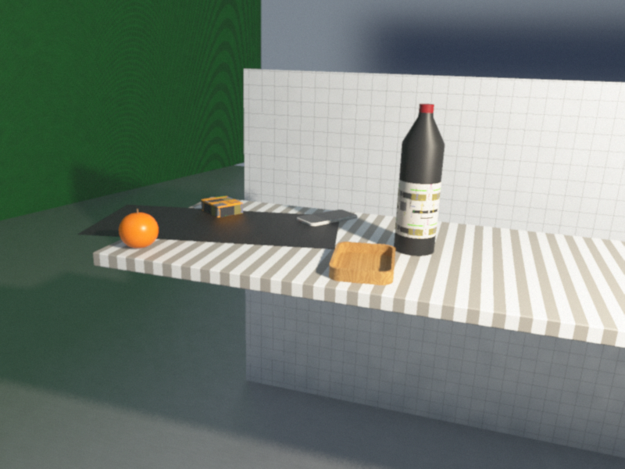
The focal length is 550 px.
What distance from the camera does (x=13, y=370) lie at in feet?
6.867

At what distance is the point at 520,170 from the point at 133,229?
1082mm

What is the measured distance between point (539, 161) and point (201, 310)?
170.2 cm

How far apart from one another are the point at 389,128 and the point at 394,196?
0.210 m

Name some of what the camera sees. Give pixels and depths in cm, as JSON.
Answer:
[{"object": "phone", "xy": [326, 217], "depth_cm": 139.3}, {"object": "box", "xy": [222, 206], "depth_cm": 139.3}, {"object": "tray", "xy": [364, 261], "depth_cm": 111.1}, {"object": "bottle", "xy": [419, 186], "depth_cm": 111.5}]

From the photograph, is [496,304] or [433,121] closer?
[496,304]

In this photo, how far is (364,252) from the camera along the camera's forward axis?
3.798ft

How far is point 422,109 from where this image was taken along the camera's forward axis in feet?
3.609

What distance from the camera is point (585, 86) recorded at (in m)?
1.468

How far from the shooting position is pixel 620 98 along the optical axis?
145.2 cm

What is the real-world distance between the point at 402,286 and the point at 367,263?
118 mm

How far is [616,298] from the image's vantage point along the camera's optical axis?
974mm

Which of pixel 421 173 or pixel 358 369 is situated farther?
pixel 358 369

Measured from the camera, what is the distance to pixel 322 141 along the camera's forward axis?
1.727 m

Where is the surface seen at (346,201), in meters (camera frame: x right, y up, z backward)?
(0.109, 0.107, -1.759)

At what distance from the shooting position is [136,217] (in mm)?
1127

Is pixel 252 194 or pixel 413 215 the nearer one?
pixel 413 215

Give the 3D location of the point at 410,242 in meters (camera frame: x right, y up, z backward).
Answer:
(0.207, -0.017, -1.154)
